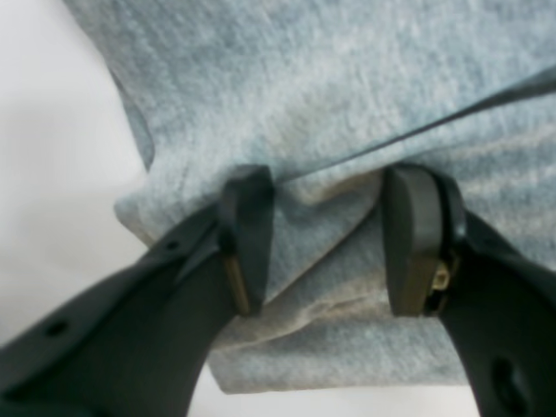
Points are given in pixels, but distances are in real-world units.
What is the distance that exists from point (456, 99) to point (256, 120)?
5.8 cm

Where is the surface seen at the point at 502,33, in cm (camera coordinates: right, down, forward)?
(5.5, -4.4, 7.9)

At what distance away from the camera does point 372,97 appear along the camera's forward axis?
0.095 m

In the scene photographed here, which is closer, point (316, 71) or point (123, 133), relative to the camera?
point (316, 71)

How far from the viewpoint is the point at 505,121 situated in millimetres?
83

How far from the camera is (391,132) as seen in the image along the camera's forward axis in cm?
9.6

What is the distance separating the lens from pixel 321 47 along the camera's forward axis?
99 millimetres

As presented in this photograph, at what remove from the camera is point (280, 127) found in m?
0.108

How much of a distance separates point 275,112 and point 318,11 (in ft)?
0.100

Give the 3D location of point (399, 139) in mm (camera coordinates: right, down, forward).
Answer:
(35, -20, 96)

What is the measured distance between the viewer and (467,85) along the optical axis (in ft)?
0.282

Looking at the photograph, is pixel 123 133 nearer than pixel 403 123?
No

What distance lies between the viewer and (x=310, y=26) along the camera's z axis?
99 millimetres

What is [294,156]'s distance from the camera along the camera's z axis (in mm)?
110

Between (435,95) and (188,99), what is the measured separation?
7.9 centimetres

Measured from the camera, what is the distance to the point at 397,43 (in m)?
0.089

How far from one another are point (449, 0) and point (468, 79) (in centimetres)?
2.0

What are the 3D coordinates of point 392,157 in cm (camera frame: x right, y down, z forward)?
(3.3, -1.5, 9.7)

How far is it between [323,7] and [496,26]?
4.6 cm

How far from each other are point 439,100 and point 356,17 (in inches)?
1.25
